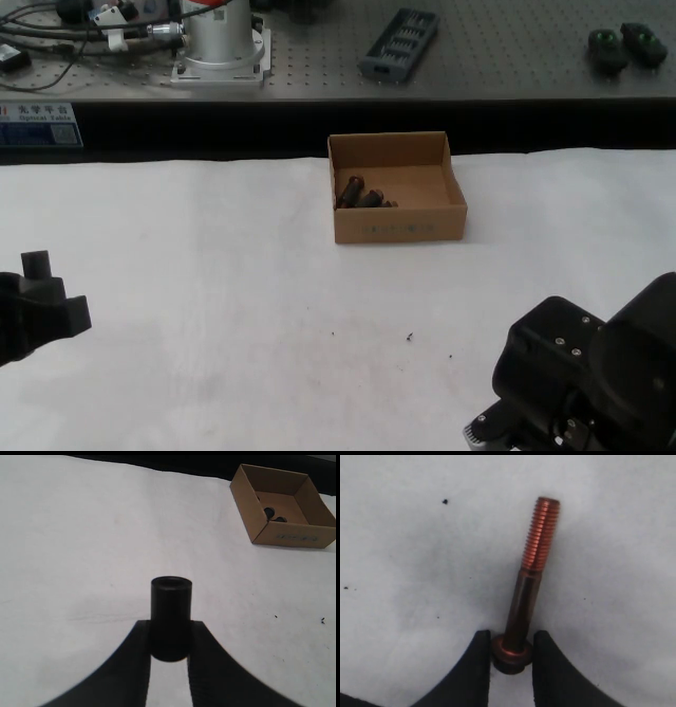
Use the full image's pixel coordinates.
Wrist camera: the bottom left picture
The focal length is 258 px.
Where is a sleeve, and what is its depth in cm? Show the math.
Pixel: (171, 607)
Edge pixels: (151, 619), (190, 619)
Apparent size = 190 − 151 = 39 px
Real size ≈ 1.7 cm
Depth = focal length × real size ÷ apparent size = 258 × 1.7 ÷ 39 = 11.2 cm
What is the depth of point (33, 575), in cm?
29.6
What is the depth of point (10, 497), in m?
0.35
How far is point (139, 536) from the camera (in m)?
0.37
